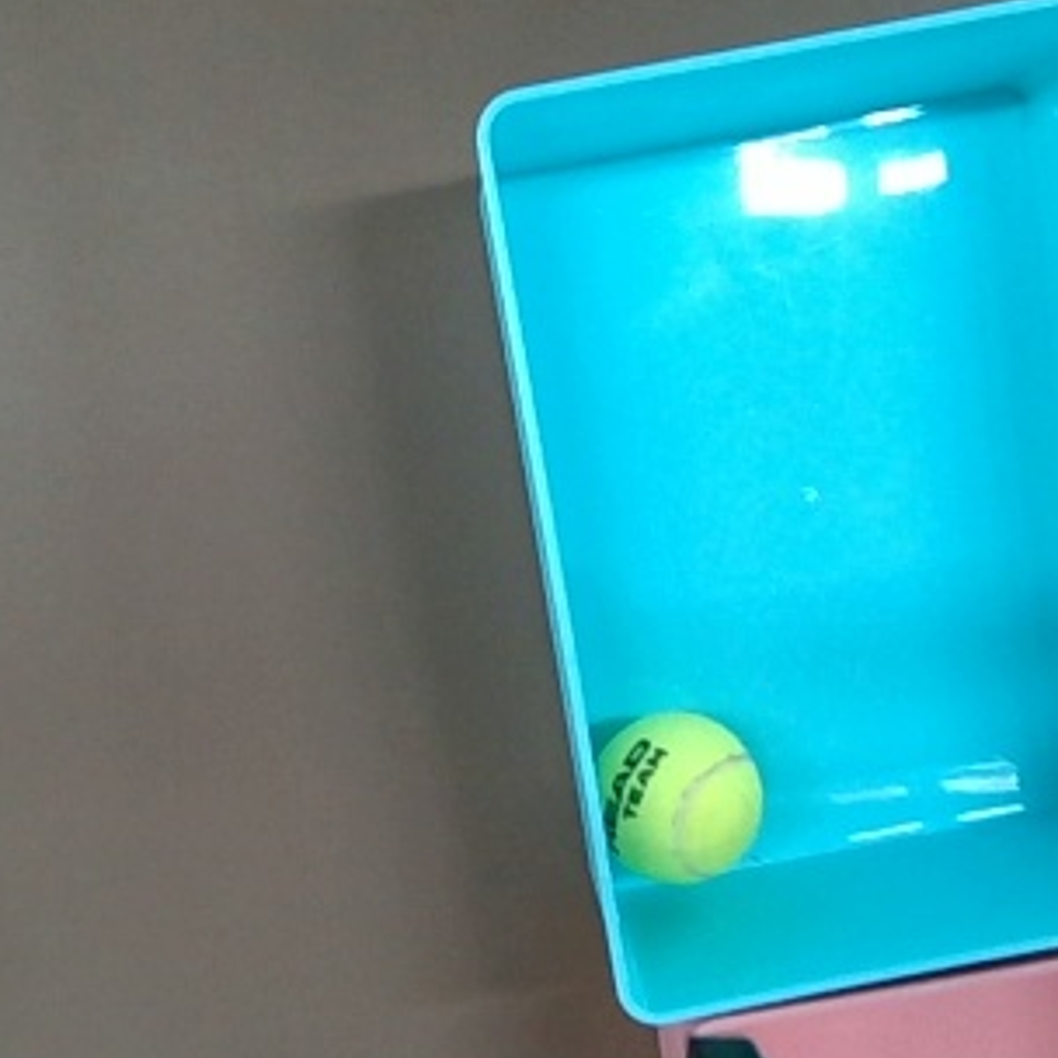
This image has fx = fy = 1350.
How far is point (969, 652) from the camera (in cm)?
55.6
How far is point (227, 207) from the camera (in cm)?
52.9
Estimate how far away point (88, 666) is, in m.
0.549
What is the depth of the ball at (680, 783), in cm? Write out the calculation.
True span ≈ 6.4 cm
Opposite edges: (668, 715), (699, 882)
Apparent span = √((699 − 668)² + (882 − 715)²) = 170 px
Distance from the camera = focal length × true span / apparent span = 1350 × 6.4 / 170 = 50.8 cm
